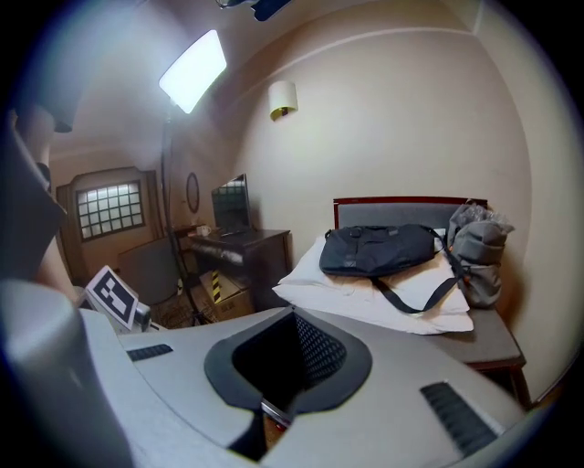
If I'm looking through this camera, how far away is the dark duffel bag in meters?
Answer:
0.505
The spot at x=416, y=263 is how far from the camera in meters?
Answer:
0.375
Is there a screen in this image?
Answer:
Yes
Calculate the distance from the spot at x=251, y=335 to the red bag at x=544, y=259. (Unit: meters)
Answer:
Can't see any red bag
Give a pixel on the dark desk, and its distance along the optical axis in meters.
Answer:
x=247, y=251, 0.823 m
What depth does the camera see the spot at x=192, y=172 at in meters?
Answer:
2.169
Find a white pillow. Give the pixel, then the depth in meters.
Answer:
x=356, y=303, 0.465 m
